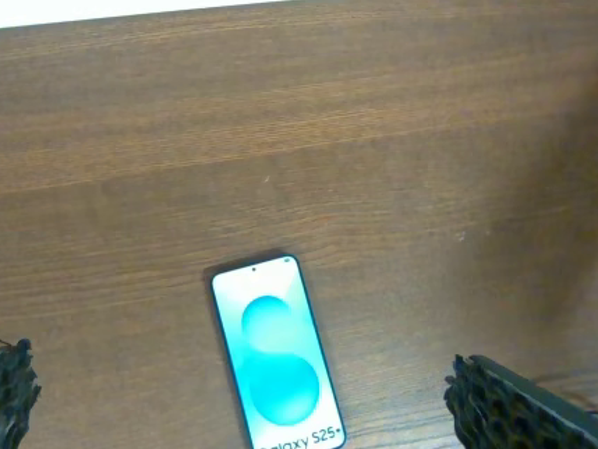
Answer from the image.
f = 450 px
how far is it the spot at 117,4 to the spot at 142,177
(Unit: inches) 6.1 in
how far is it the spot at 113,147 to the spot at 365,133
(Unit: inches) 8.9 in
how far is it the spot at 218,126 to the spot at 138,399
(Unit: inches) 9.3 in
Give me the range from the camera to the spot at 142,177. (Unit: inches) 14.7 in
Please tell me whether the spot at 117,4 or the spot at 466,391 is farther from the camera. the spot at 117,4
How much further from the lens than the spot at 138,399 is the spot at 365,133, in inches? 3.1 in
